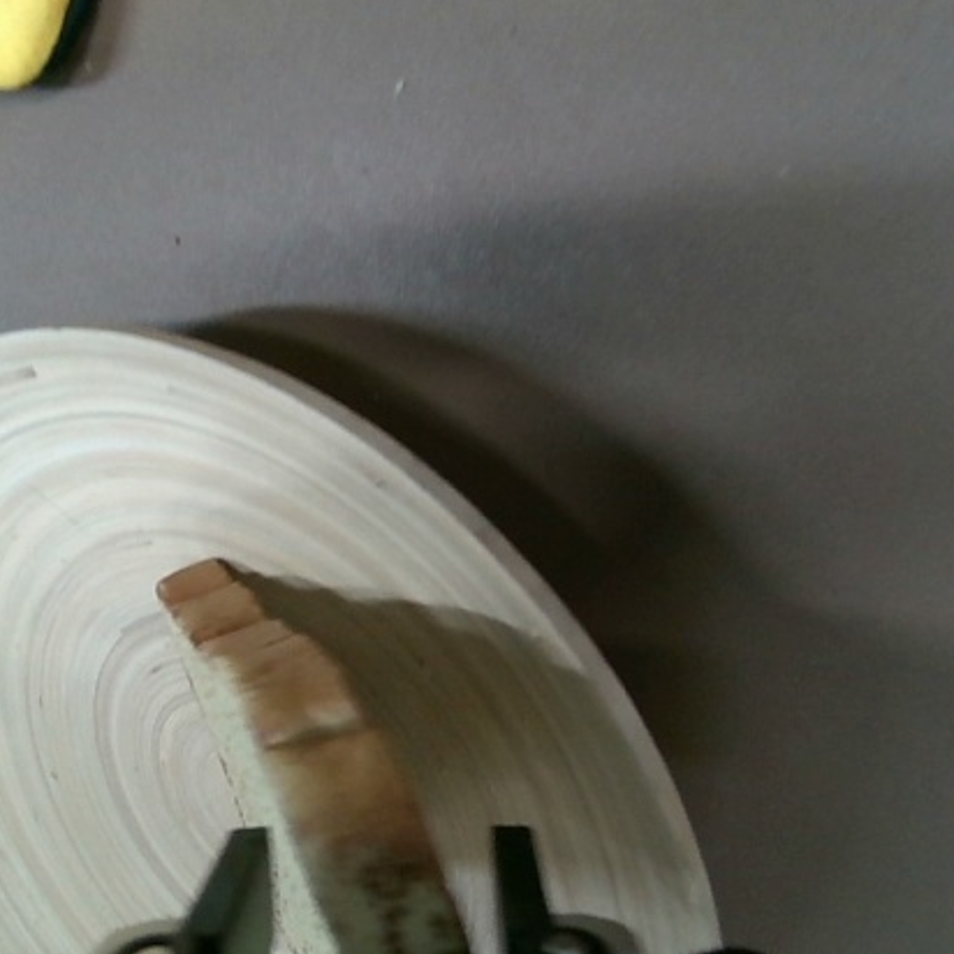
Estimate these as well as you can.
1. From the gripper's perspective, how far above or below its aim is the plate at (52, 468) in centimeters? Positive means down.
-7.1
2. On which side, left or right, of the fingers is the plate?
left
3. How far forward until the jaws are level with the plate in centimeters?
9.2
